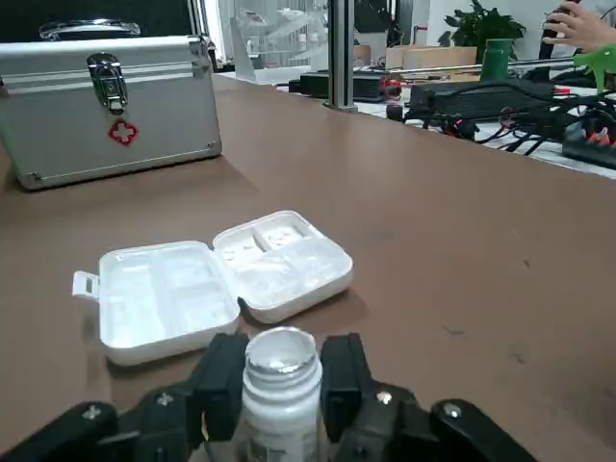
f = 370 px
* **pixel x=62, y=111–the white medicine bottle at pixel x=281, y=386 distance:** 17.8 inches
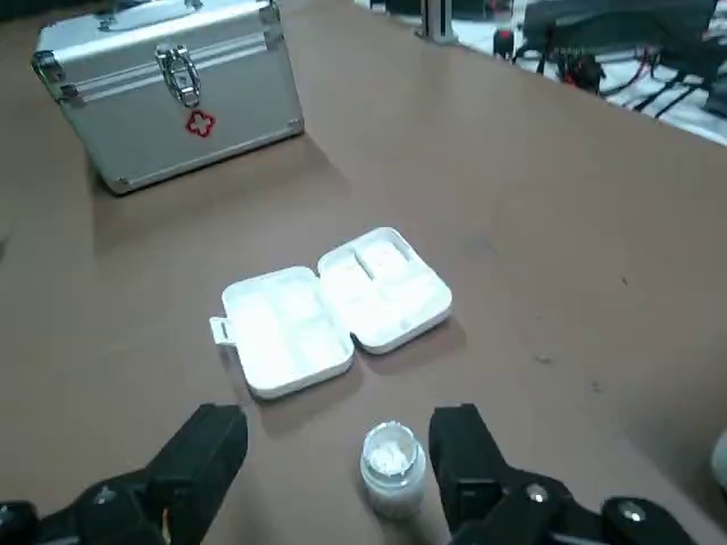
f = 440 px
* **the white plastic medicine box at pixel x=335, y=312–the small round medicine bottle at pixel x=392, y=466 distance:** 5.5 inches
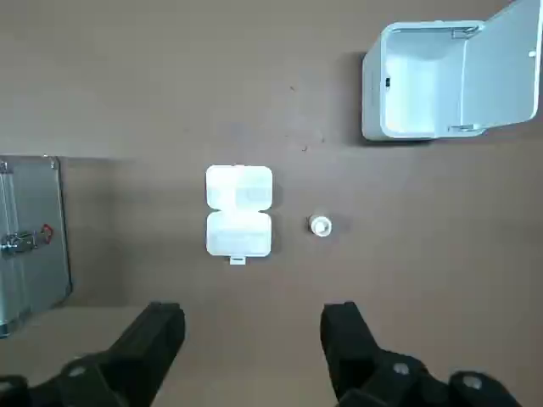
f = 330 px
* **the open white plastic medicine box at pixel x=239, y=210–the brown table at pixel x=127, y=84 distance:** 11.1 inches
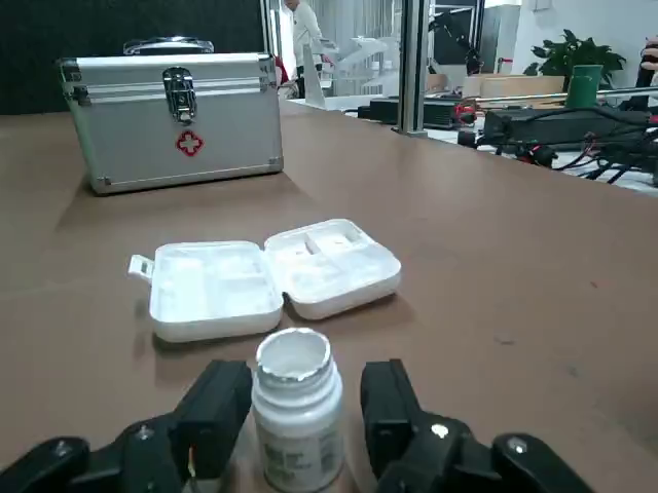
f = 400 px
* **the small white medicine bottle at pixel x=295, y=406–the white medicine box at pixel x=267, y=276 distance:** 5.8 inches
